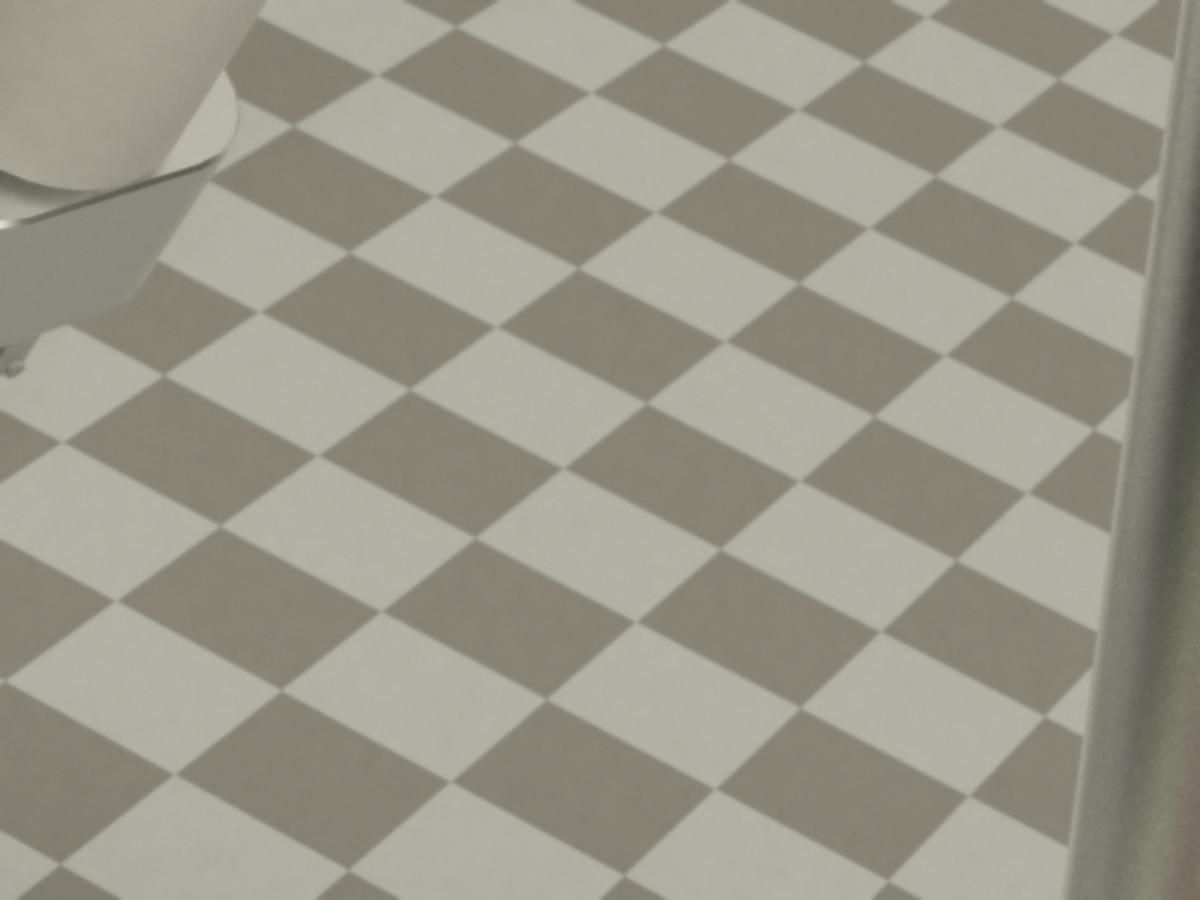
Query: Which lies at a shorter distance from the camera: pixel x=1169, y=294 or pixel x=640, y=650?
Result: Pixel x=1169, y=294.
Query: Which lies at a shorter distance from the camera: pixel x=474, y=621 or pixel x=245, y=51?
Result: Pixel x=474, y=621.
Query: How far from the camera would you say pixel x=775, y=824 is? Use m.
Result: 1.22 m.
